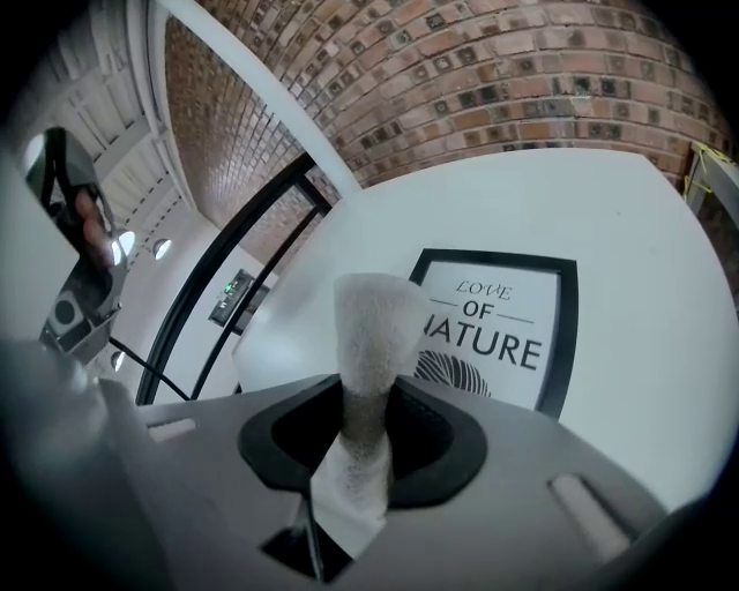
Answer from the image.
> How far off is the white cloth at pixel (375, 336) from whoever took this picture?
0.091 meters
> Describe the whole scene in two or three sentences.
A wide, rounded fisheye view shows a grey gripper in the foreground with a whitish, fuzzy-looking cloth at its centre. Behind it are a white surface with a framed print and a brick wall. On the left, a hand holds a dark device near a black railing, with ceiling lights beyond.
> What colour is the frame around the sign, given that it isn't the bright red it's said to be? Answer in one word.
Black
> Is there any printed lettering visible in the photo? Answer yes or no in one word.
Yes
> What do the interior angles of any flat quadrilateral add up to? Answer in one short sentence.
They add up to 360 degrees.
